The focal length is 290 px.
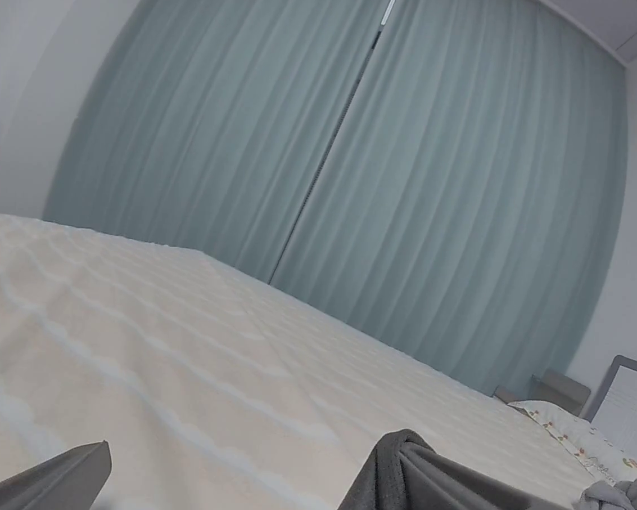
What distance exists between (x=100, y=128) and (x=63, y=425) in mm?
2031

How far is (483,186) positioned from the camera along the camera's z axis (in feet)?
4.70

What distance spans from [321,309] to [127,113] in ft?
5.26

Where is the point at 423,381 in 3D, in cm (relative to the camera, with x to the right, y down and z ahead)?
(26.6, 29.3, 66.8)

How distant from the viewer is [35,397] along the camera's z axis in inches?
3.74

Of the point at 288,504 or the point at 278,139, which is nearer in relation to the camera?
the point at 288,504

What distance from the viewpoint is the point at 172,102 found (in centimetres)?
145.6

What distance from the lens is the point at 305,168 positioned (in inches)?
55.90

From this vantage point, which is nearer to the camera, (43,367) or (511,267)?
(43,367)

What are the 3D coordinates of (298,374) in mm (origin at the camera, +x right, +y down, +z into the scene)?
(-20, 141, 332)

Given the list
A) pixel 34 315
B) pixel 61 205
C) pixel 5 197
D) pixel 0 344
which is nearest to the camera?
pixel 0 344

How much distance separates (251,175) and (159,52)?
3.471ft

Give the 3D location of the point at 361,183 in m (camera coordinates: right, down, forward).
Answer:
(0.209, -0.337, 1.414)

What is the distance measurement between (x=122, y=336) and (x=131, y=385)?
2.75 inches

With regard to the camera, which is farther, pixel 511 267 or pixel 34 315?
pixel 511 267

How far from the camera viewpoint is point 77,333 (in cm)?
17.2

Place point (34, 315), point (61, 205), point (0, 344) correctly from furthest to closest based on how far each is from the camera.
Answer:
point (61, 205) → point (34, 315) → point (0, 344)

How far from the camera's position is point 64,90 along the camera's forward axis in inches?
49.75

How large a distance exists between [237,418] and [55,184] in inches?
85.25

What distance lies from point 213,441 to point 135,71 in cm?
209.9

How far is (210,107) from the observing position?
1.45 m

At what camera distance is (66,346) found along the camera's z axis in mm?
149

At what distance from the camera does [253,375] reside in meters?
0.27
